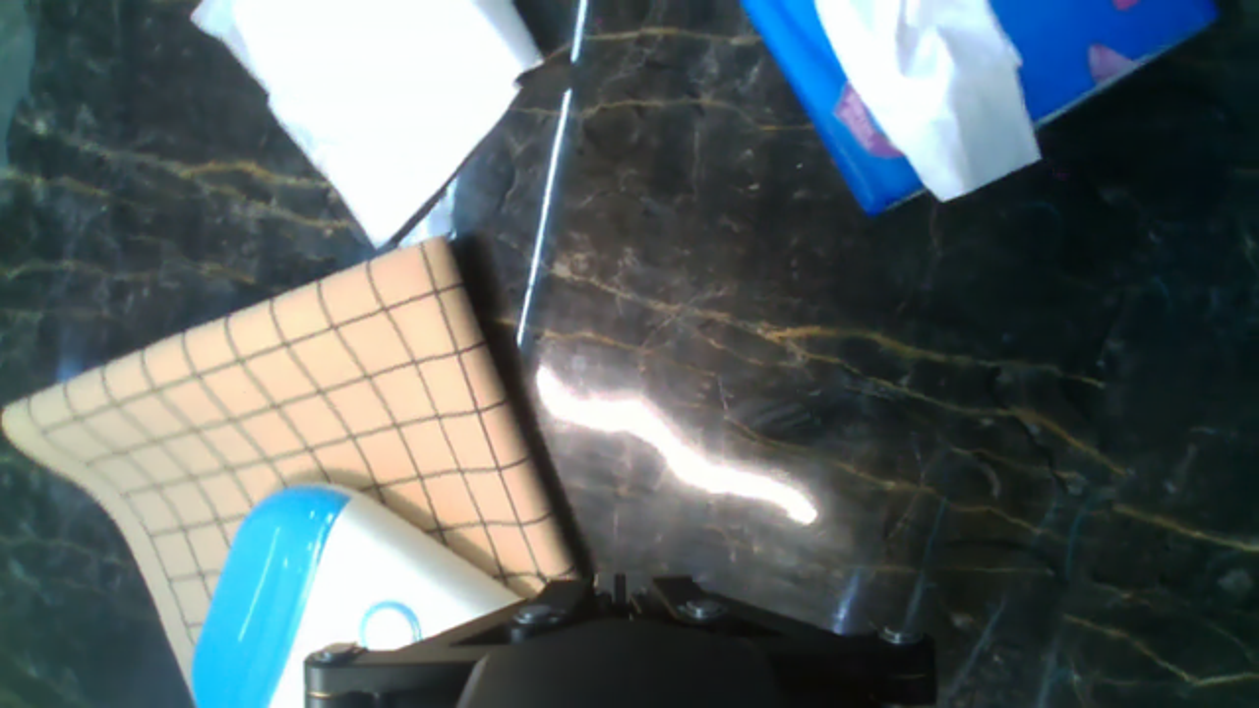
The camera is 299 mm above the table.
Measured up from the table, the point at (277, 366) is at 23 mm.
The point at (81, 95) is 0 mm above the table.
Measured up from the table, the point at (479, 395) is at 17 mm.
